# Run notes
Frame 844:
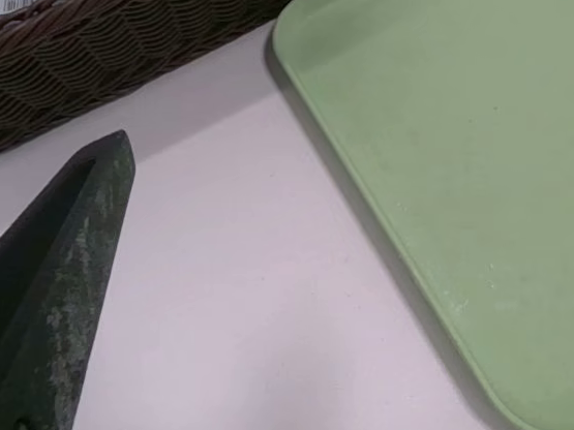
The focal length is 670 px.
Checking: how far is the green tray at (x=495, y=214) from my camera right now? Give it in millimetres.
roughly 300 mm
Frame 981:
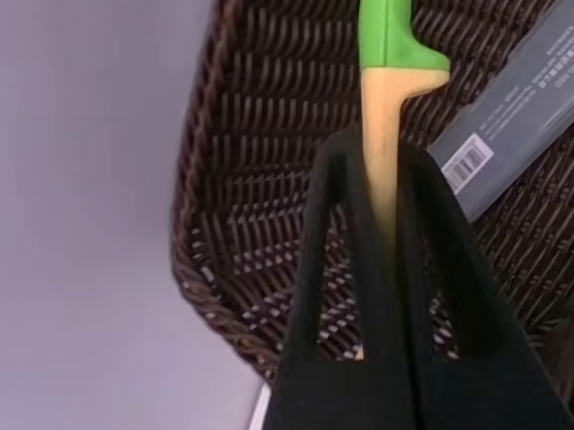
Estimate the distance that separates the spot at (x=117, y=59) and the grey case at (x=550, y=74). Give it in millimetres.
roughly 170 mm
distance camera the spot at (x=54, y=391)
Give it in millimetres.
roughly 342 mm
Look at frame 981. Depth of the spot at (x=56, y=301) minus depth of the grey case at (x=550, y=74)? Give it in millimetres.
roughly 61 mm
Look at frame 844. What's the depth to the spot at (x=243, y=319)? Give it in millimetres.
roughly 306 mm
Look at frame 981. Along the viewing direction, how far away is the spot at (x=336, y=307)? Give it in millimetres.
roughly 314 mm
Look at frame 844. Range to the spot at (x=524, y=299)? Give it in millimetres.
roughly 280 mm
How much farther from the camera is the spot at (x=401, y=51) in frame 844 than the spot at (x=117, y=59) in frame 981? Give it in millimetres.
86 mm
